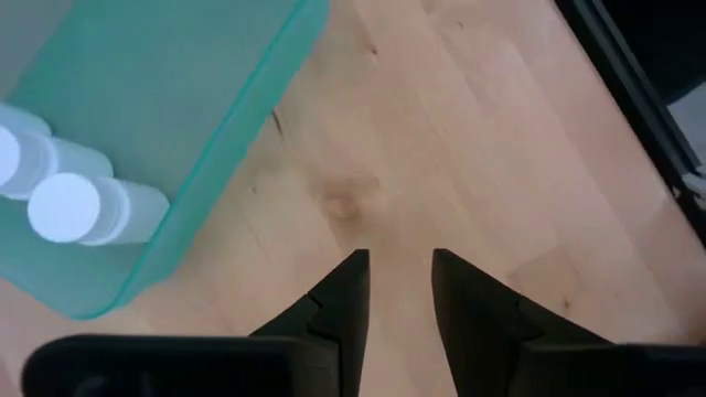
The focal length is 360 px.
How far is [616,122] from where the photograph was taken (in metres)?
0.266

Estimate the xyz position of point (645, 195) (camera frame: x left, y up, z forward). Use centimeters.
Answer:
(-21.5, 0.5, 26.2)

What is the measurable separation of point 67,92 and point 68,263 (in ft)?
0.382

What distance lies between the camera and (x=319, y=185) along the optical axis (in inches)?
9.77

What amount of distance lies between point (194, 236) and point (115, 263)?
5.3 cm

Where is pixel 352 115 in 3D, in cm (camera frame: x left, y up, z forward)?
(0.3, 6.2, 25.4)

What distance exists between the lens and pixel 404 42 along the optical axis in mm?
262

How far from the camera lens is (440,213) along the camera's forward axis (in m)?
0.251

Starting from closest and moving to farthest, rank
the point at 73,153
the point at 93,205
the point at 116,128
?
1. the point at 93,205
2. the point at 73,153
3. the point at 116,128

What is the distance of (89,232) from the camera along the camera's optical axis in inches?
6.75

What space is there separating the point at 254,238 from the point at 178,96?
113 mm

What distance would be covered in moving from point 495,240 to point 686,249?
0.144 m

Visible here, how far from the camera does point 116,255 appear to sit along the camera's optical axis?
0.234 m

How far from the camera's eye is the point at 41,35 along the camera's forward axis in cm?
24.5

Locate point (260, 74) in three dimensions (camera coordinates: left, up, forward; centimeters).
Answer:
(5.9, 7.9, 22.0)

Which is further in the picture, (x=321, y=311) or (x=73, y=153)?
(x=73, y=153)

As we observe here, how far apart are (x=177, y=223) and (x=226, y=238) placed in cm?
3.9

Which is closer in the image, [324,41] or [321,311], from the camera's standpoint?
[321,311]

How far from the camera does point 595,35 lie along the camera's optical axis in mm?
264

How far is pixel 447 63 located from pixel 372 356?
21.5 cm

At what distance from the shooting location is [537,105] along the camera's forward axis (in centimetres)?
26.3

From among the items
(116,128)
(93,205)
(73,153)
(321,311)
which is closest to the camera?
(321,311)

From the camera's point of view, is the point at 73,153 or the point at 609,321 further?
the point at 609,321
